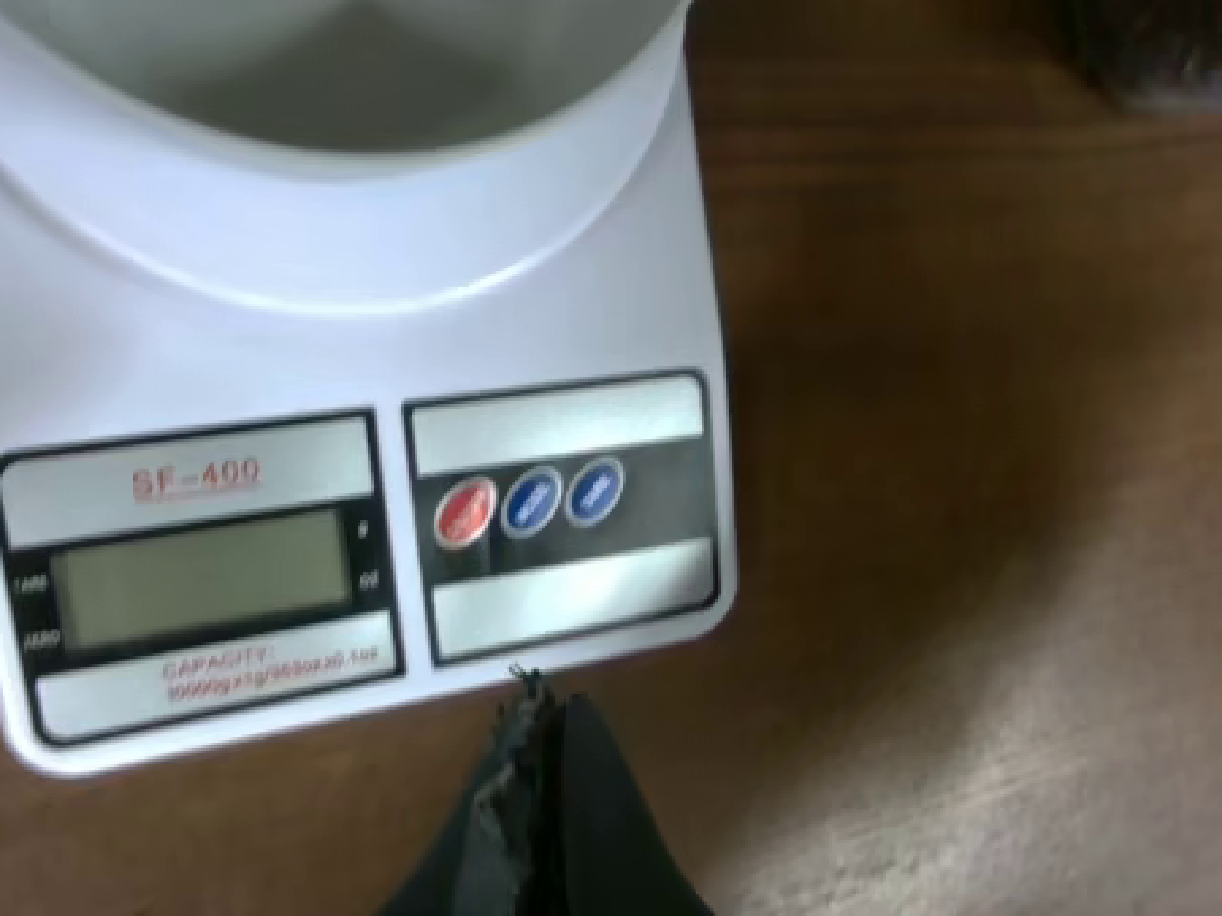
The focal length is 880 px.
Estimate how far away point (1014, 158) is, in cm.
25.7
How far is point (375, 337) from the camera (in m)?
0.174
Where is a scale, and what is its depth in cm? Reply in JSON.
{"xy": [329, 331], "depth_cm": 17.1}
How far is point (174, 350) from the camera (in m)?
0.162
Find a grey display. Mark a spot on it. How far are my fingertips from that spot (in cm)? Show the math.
Where the fingertips would meet: pixel (558, 741), depth ~ 9.5 cm
Grey display: pixel (220, 575), depth ~ 16.8 cm
Ahead = object depth - fingertip depth = 16.8 - 9.5 = 7.3 cm
Right of the fingertips ~ -6.5 cm
Down from the fingertips ~ -0.6 cm
Total distance = sqrt(ahead**2 + right**2 + down**2) = sqrt(7.3**2 + (-6.5)**2 + (-0.6)**2) = 9.8 cm
